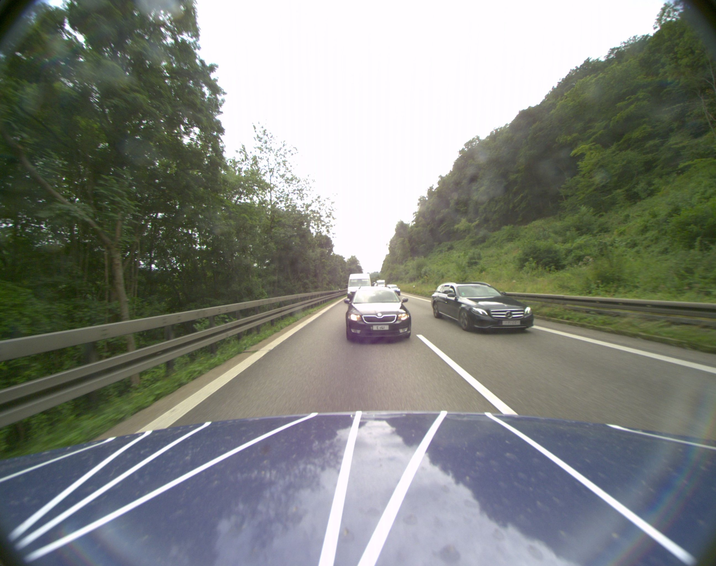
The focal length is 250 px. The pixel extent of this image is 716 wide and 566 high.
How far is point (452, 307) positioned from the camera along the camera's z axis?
29.1 ft

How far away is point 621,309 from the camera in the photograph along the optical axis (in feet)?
22.6

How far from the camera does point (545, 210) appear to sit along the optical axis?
7996 centimetres

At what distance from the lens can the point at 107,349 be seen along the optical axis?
3.34 m

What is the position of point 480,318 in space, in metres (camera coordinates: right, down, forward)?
(4.15, 1.12, 8.60)

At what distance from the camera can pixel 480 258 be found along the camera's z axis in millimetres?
59719

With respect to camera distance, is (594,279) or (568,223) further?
(568,223)

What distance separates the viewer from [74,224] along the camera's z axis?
5730 millimetres

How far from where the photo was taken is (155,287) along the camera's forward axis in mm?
14075

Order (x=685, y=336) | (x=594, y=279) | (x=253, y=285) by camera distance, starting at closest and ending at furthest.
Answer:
(x=685, y=336) < (x=594, y=279) < (x=253, y=285)

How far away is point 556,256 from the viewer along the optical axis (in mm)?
32252

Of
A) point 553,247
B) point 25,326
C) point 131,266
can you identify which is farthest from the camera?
point 553,247

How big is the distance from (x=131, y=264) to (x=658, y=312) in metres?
15.8

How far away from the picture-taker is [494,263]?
4831cm

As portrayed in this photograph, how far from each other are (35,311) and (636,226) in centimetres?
4795

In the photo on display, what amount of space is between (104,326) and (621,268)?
21770 mm

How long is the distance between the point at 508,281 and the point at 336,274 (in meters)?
49.8

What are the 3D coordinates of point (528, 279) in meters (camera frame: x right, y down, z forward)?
(13.73, -0.52, 20.36)

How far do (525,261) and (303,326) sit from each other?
34702 mm

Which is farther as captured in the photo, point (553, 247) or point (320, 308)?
point (553, 247)

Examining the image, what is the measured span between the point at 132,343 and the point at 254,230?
20.2 metres

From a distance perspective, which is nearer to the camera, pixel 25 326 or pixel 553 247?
pixel 25 326

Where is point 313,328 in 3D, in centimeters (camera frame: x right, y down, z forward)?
(-179, 165, 982)
